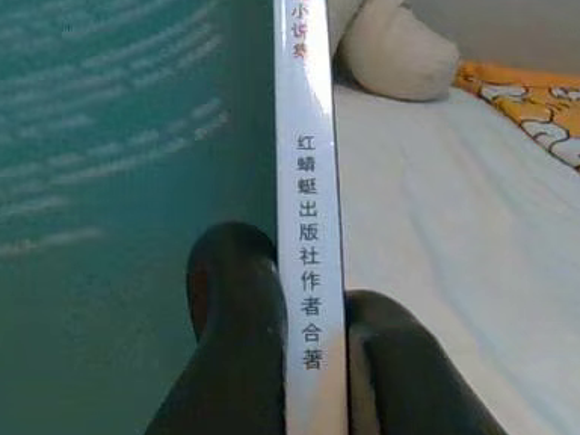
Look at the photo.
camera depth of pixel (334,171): 3.6 in
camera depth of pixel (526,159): 35.3 in
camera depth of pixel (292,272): 3.4 in
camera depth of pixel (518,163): 34.4 in
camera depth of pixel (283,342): 3.0 in
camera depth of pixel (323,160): 3.7 in
